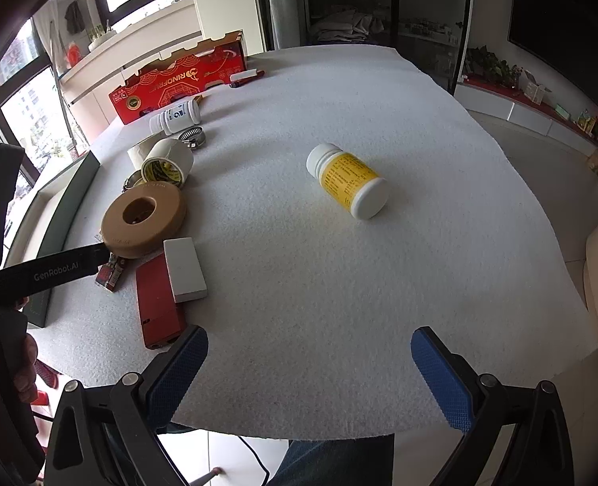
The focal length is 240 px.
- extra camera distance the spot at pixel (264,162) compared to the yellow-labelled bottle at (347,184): 0.069 m
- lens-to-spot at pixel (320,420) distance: 0.103 m
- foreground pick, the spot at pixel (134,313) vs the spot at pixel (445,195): the spot at pixel (134,313)
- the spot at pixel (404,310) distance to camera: 0.134 m
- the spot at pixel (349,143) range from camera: 0.229 m
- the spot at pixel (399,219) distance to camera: 0.171 m
